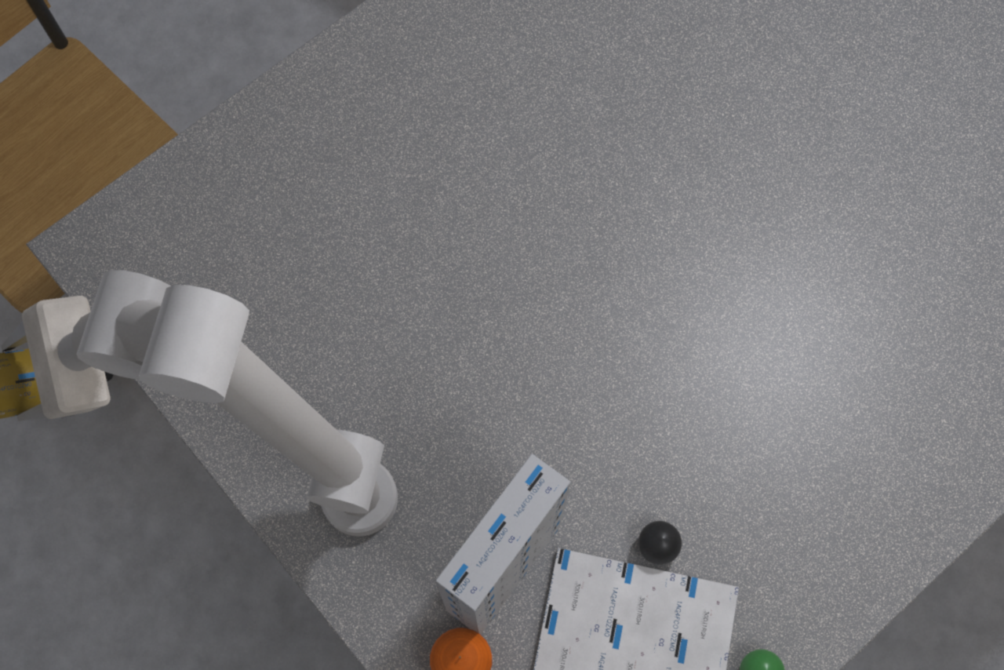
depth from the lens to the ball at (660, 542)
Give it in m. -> roughly 1.61 m
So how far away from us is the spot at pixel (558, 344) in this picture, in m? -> roughly 1.75 m
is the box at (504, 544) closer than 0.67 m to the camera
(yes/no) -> no
